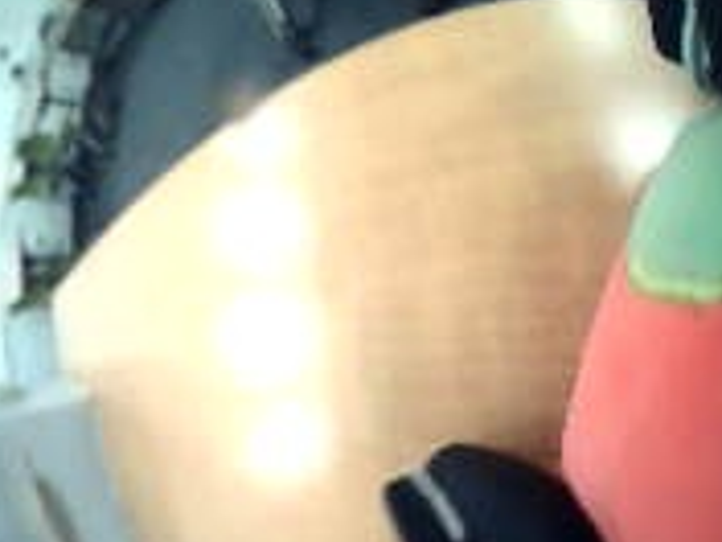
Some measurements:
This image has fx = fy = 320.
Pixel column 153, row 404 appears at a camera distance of 17.7 centimeters.
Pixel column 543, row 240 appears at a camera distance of 8.4 centimeters.
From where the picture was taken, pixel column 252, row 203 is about 13.3 centimeters away.
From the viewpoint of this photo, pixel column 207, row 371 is 14.7 centimeters away.
